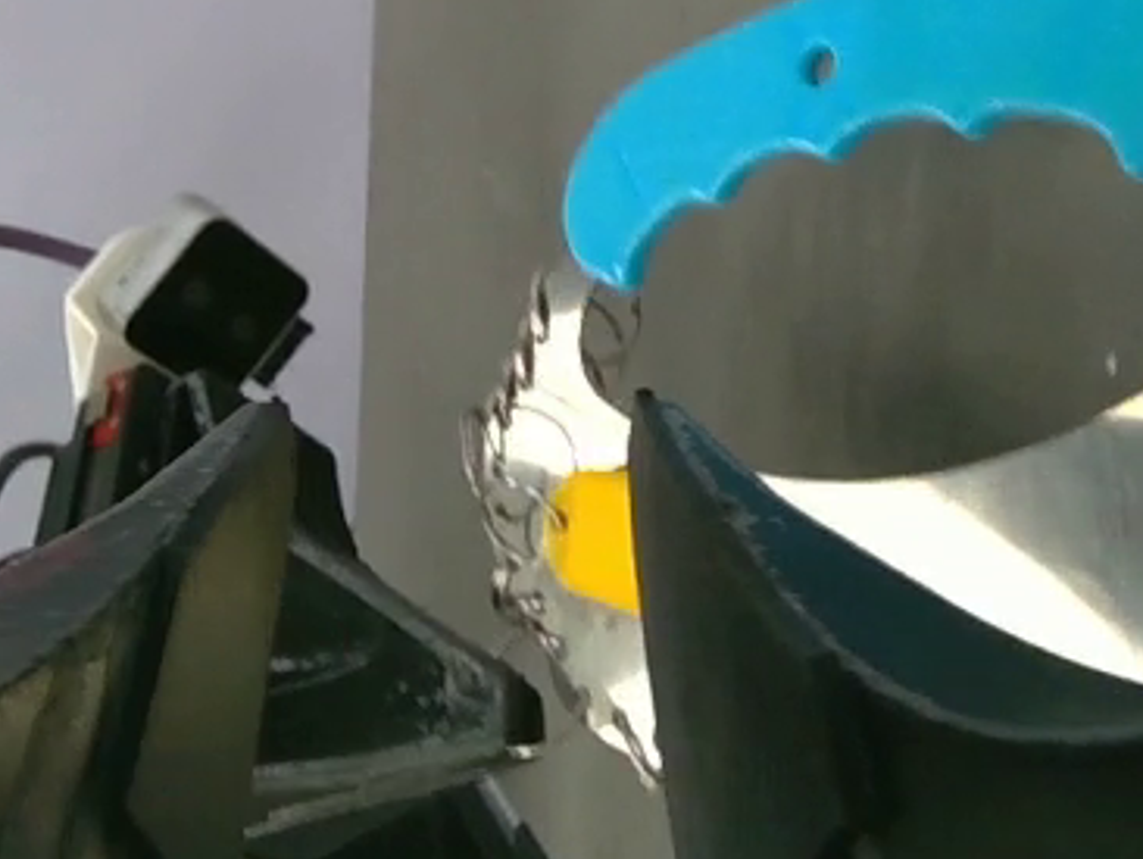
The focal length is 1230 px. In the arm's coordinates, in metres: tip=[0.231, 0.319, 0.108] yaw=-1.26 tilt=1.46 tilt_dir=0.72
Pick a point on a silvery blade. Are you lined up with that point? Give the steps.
Silvery blade: at (1125, 417)
Going straight down, the gripper lands at: (1077, 448)
Offset right in the picture ≈ 0.008 m
Offset up in the picture ≈ 0.004 m
Picture right, in the arm's axes = (cos(yaw), sin(yaw)) = (cos(-1.26), sin(-1.26)) = (0.306, -0.952)
Picture up, in the arm's axes = (-sin(yaw), cos(yaw)) = (0.952, 0.306)
Move = offset right * picture right + offset up * picture up = 0.008 * (0.306, -0.952) + 0.004 * (0.952, 0.306) = (0.006, -0.006) m
New position = tip + move = (0.231, 0.319) + (0.006, -0.006) = (0.237, 0.313) m
Distance to move = sqrt(0.006^2 + (-0.006)^2) = 0.008 m
Lined up (within 0.02 m)? 0.008 < 0.02, so yes
